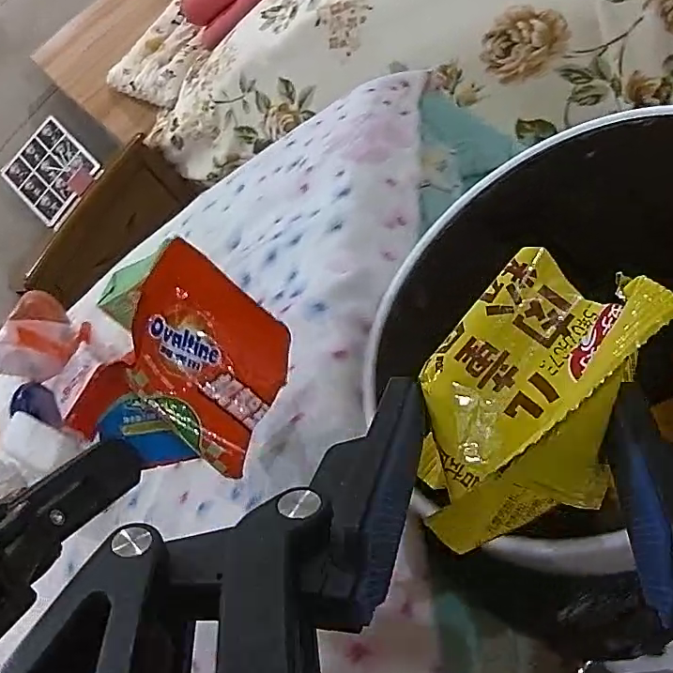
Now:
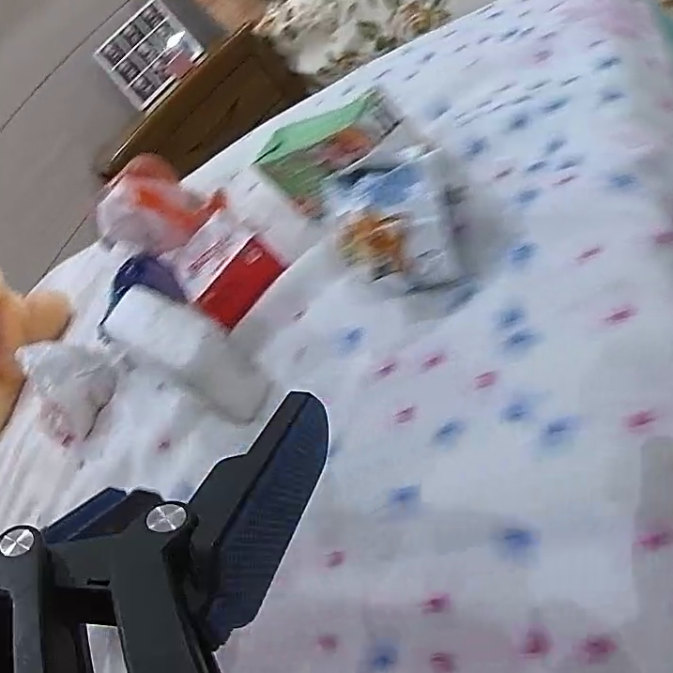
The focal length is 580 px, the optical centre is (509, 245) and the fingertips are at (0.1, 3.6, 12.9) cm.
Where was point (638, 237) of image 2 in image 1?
[321, 356]
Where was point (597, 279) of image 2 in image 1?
[287, 395]
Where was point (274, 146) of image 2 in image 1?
[110, 289]
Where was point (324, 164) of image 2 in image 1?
[139, 306]
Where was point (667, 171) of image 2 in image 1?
[368, 290]
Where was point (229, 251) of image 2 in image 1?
[85, 378]
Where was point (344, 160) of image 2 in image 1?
[151, 303]
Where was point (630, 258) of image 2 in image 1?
[310, 376]
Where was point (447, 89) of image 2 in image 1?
[241, 223]
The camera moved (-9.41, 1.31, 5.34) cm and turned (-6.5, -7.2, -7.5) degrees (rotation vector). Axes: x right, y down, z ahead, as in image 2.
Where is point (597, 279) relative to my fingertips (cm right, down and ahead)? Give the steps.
Match in image 1: (287, 395)
Lens distortion: too large to triangulate
Depth ≈ 18.2 cm
Right of the camera = (x - centre x) × depth / focal length = (597 - 509) × 18.2 / 580 = 2.8 cm
Down from the camera = (y - centre y) × depth / focal length = (279 - 245) × 18.2 / 580 = 1.1 cm
Offset = (right, down, depth) - fingertips = (2.8, 1.1, 18.2) - (0.1, 3.6, 12.9) = (2.7, -2.5, 5.3) cm
Between the fingers? no
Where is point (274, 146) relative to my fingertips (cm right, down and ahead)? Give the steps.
Match in image 1: (110, 289)
Lens distortion: too large to triangulate
Depth ≈ 29.2 cm
Right of the camera ≈ -12.7 cm
Down from the camera ≈ -5.3 cm
Offset = (right, down, depth) - fingertips = (-12.7, -5.3, 29.2) - (0.1, 3.6, 12.9) = (-12.8, -8.9, 16.3) cm
Between the fingers? no
